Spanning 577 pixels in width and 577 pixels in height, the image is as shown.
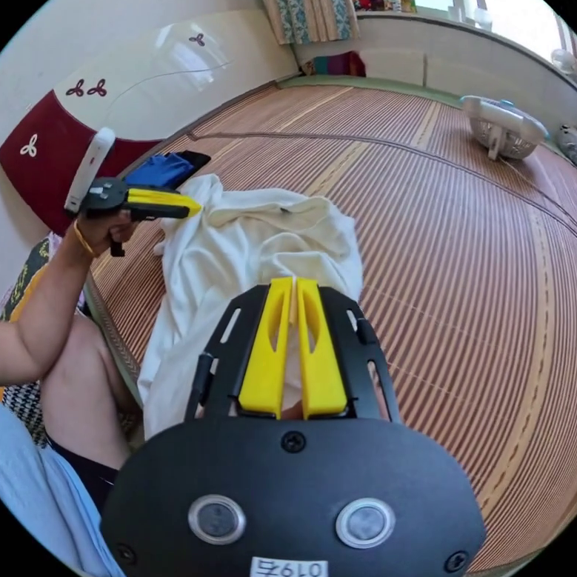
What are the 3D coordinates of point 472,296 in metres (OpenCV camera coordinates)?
(0.248, 0.013, 0.213)

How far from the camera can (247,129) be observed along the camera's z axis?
0.68 meters

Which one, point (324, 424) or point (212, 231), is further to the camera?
point (212, 231)

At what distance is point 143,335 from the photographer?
334mm

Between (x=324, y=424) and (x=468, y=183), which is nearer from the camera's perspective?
(x=324, y=424)

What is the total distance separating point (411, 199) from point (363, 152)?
19.6 cm

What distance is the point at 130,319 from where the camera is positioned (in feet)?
1.18

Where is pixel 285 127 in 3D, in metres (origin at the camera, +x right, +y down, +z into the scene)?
(-0.015, -0.570, 0.604)

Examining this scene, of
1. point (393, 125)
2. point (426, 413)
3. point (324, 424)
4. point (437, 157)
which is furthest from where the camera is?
point (393, 125)

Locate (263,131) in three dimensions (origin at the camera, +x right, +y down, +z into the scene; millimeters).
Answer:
(-96, -568, 624)

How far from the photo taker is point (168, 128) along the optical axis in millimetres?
731

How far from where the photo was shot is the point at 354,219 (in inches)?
12.52

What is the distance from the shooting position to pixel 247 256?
1.069ft

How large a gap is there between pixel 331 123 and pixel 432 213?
1.653 ft

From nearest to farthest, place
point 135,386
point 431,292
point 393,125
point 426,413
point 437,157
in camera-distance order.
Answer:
point 426,413 → point 431,292 → point 135,386 → point 437,157 → point 393,125

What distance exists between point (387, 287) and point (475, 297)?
131 millimetres

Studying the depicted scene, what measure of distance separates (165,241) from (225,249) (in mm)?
171

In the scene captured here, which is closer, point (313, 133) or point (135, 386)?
point (135, 386)

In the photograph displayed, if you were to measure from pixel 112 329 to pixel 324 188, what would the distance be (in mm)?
546

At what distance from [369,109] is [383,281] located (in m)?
0.76

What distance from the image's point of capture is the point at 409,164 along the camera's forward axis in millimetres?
366

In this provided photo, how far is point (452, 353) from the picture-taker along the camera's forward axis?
19.5 centimetres

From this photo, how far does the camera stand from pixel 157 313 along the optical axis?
344 millimetres
